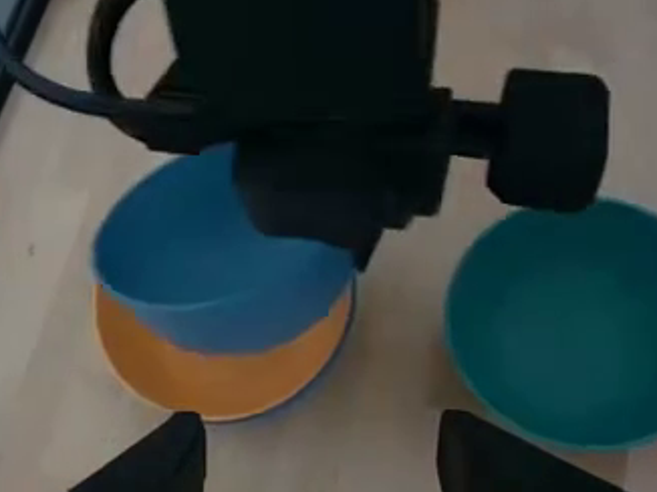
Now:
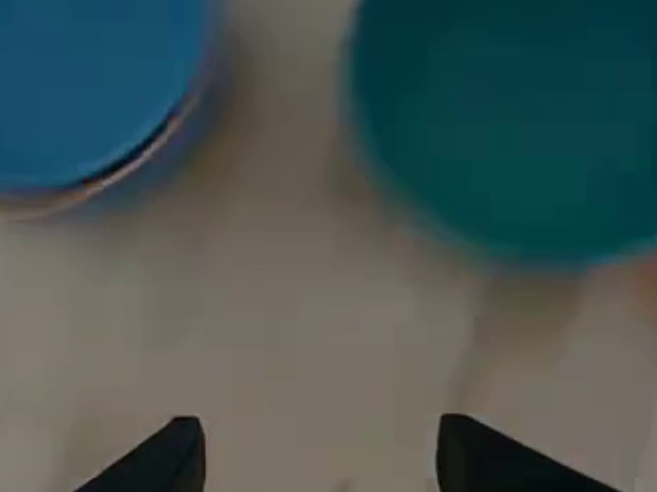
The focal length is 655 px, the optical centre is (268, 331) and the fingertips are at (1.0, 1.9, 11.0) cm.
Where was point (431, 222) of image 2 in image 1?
[510, 426]
